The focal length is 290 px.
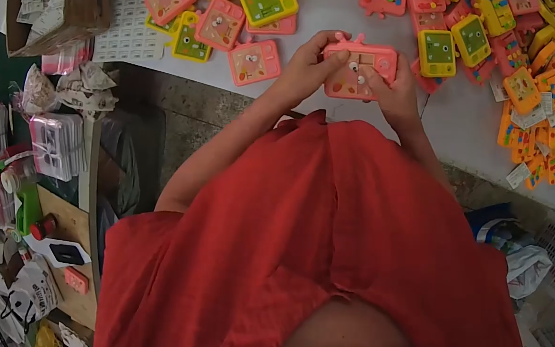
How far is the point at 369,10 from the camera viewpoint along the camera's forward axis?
21.03 inches

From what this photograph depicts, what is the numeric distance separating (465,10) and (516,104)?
267 mm

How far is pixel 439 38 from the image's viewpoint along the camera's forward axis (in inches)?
19.72

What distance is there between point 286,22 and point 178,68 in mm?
265

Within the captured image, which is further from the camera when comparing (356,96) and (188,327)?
(356,96)

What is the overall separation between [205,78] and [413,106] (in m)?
0.451

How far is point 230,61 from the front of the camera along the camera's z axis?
579 millimetres

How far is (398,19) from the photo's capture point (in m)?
0.534

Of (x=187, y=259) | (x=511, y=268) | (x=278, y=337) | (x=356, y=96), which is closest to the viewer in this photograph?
(x=278, y=337)

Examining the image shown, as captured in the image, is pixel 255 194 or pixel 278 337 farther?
pixel 255 194

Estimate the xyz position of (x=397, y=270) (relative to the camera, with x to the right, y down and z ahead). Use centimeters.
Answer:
(9.1, 7.6, 20.1)

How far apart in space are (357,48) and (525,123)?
0.548 metres

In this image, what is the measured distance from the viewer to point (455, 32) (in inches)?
18.95

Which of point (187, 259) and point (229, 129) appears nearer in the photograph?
point (187, 259)

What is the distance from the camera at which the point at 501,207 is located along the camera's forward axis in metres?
1.315

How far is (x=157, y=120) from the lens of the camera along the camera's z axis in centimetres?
137.5

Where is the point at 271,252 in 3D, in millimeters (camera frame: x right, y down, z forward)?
(-5, 58, 209)

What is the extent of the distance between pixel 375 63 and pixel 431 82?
0.977 feet

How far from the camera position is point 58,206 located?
2.490 feet

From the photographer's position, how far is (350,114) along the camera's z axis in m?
0.610

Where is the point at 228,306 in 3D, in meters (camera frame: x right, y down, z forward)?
(-0.034, 0.091, 0.180)

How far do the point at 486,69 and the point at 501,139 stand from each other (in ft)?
0.584

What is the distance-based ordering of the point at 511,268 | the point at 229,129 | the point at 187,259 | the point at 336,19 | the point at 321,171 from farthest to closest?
1. the point at 511,268
2. the point at 336,19
3. the point at 229,129
4. the point at 321,171
5. the point at 187,259
